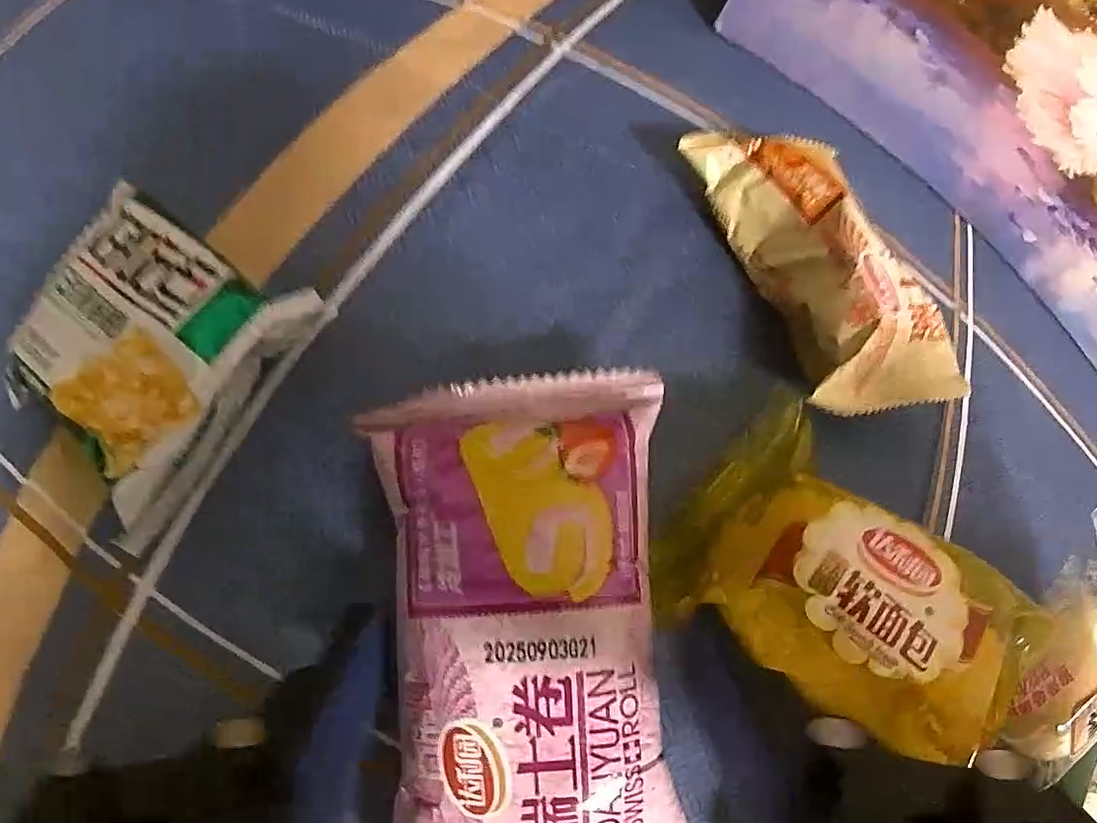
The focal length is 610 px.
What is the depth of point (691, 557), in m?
0.134
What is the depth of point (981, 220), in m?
0.222
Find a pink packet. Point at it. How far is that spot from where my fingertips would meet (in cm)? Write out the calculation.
Where the fingertips would meet: at (528, 617), depth ≈ 13.1 cm
Pink packet: at (513, 483), depth ≈ 10.7 cm
Forward = object depth − fingertip depth = 10.7 − 13.1 = -2.4 cm
Right of the fingertips ≈ -0.3 cm
Down from the fingertips ≈ -3.1 cm
Straight-line distance = √(forward² + right² + down²) = √((-2.4)² + (-0.3)² + (-3.1)²) = 3.9 cm
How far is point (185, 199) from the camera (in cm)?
14.3
